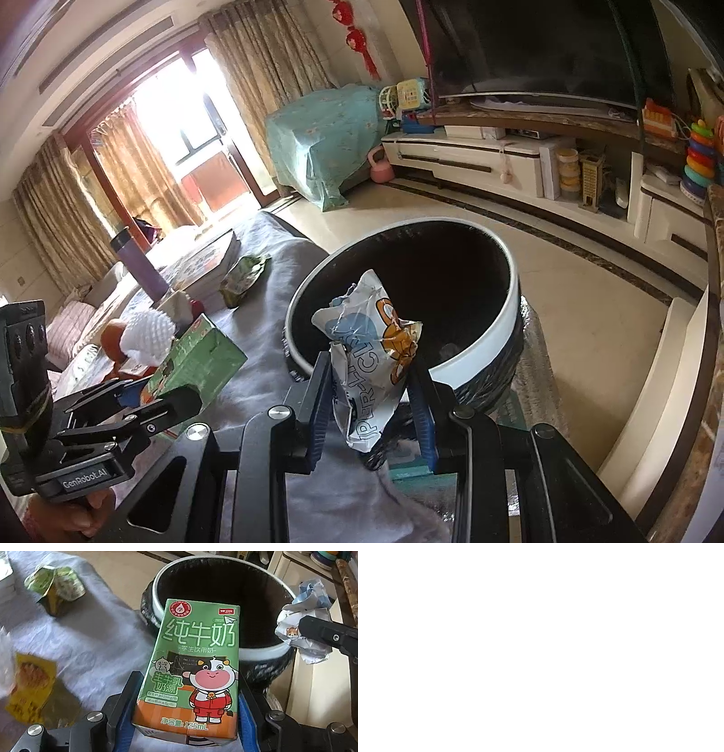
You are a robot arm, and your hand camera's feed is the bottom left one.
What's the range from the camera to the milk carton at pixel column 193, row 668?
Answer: About 10.2 centimeters.
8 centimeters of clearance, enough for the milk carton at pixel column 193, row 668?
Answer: Yes.
